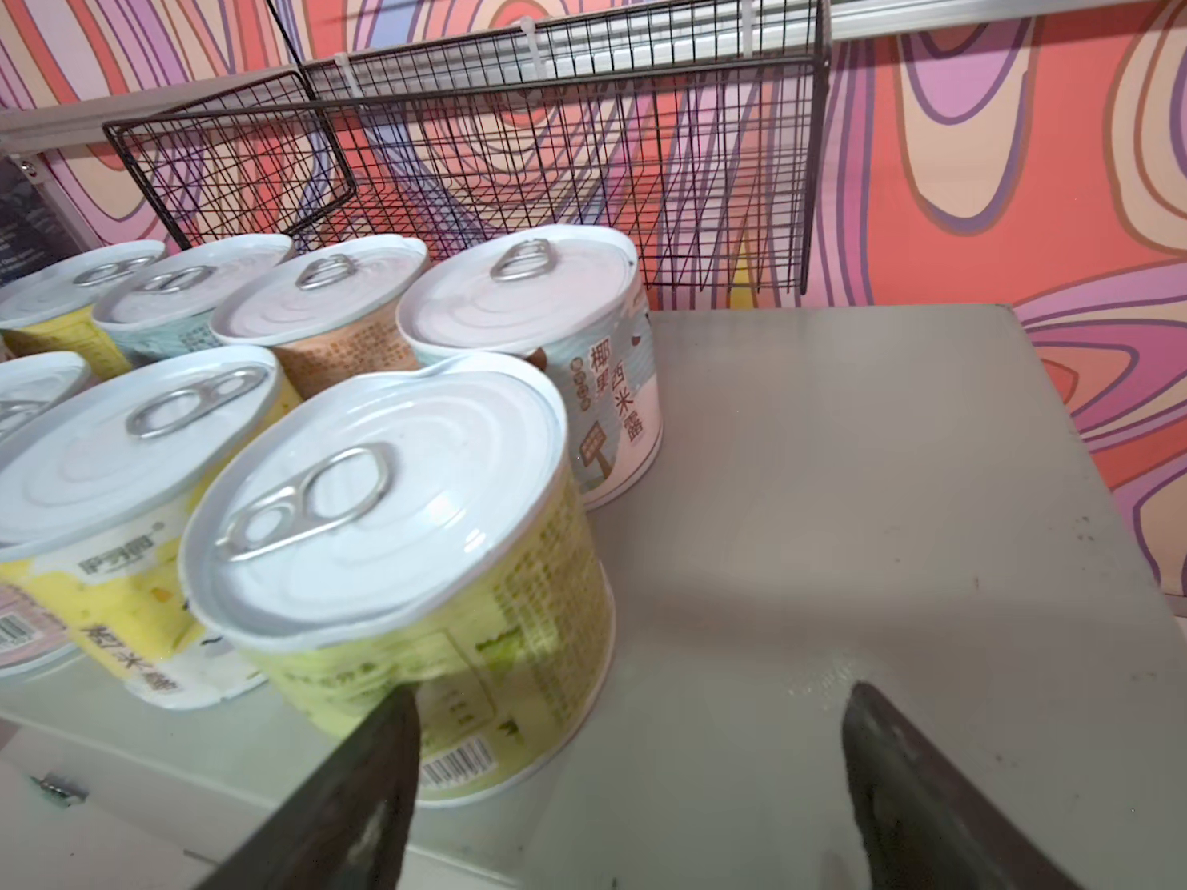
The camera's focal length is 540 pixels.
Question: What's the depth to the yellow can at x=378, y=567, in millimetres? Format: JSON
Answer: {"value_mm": 89}

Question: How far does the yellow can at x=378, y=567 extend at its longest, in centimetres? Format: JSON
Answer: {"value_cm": 9.3}

